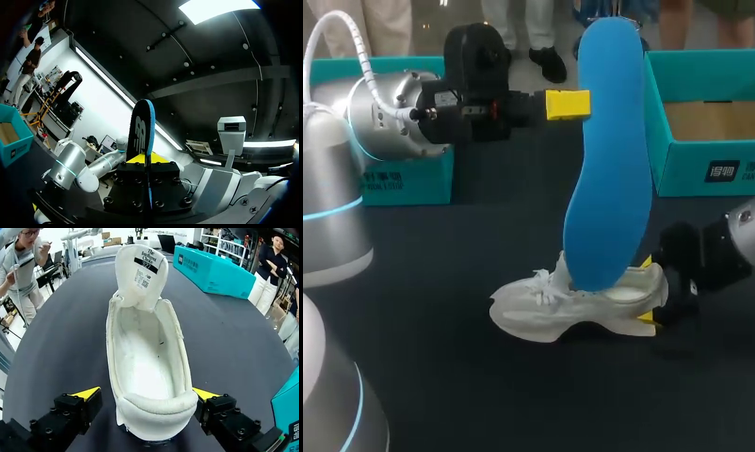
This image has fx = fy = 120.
[request] Does the tongue @ (140, 274) lie farther from the camera than the shoe @ (148, 360)?
[reply] no
[request] depth of point (62, 371)
A rough figure will do.
[reply] ~18 centimeters
[request] Looking at this photo, what's the depth of point (200, 349)? A rough figure will do.
[reply] ~22 centimeters
[request] What's the distance from my viewpoint to point (200, 283)? A rough figure will do.
[reply] ~41 centimeters
[request] Does the camera see point (52, 336) at a greater distance than point (65, 319)?
[reply] no
[request] How far away from the viewer does point (119, 443) sit? A rough figure will do.
[reply] ~11 centimeters
[request] Work out how far point (148, 364) is from the camera's viewpoint. A rough figure will do.
[reply] ~17 centimeters
[request] How far from point (65, 319) is point (62, 371)? A rough figure will do.
[reply] ~17 centimeters
